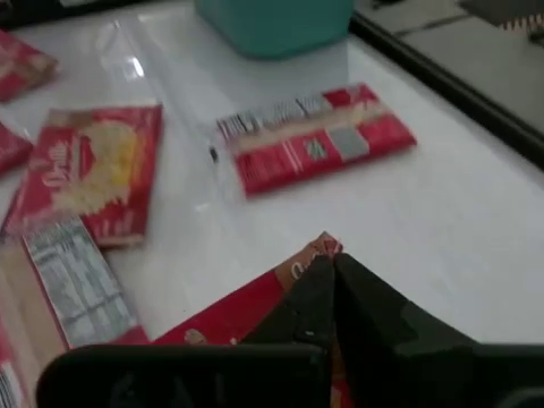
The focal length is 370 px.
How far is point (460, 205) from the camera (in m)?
0.291
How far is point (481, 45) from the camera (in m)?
2.199
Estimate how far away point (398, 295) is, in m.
0.077
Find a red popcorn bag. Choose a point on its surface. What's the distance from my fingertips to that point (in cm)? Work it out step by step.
Where the fingertips would meet: pixel (328, 268), depth ≈ 10.9 cm
Red popcorn bag: pixel (91, 175), depth ≈ 29.7 cm
Forward = object depth - fingertip depth = 29.7 - 10.9 = 18.8 cm
Right of the fingertips ≈ -17.5 cm
Down from the fingertips ≈ -4.4 cm
Straight-line distance = √(forward² + right² + down²) = √(18.8² + (-17.5)² + (-4.4)²) = 26.1 cm
